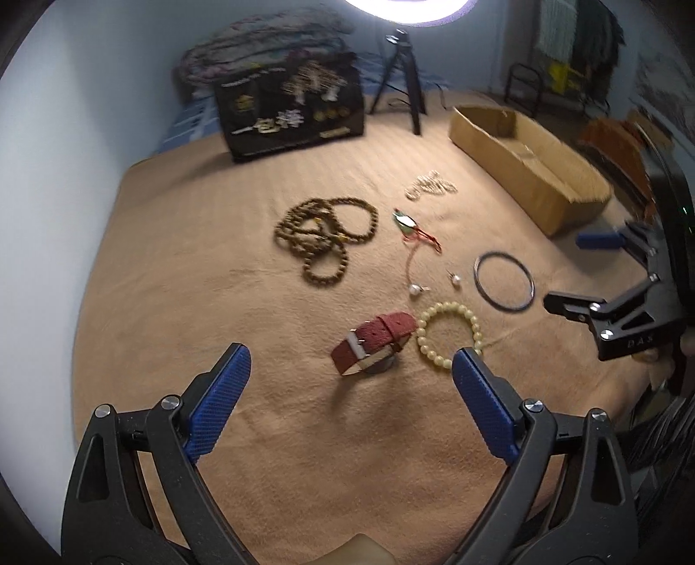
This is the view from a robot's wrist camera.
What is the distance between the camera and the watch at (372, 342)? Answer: 0.162 m.
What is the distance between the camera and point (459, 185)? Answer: 0.327 m.
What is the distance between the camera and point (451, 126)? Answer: 0.379 m.
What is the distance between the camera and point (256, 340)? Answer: 0.218 m.
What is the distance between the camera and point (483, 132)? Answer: 0.300 m.
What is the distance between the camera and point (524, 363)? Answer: 0.189 m.
